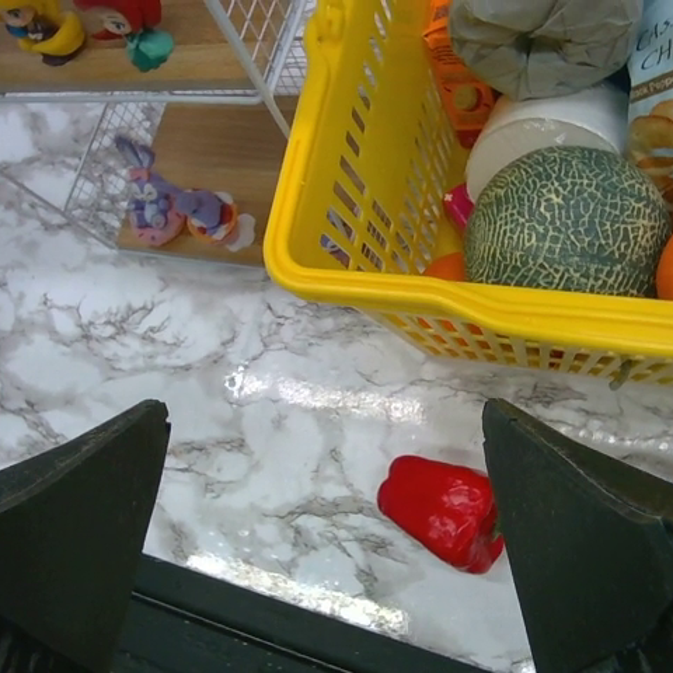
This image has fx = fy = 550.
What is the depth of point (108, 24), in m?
0.267
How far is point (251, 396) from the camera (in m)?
0.501
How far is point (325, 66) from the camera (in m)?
0.273
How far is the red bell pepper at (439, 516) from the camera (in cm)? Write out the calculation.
True span ≈ 6.1 cm
Opposite edges: (419, 543), (475, 471)
Span in pixels = sqrt((475 - 419)^2 + (543 - 471)^2) = 91 px
Depth = focal length * true span / span in pixels = 550 * 6.1 / 91 = 36.9 cm
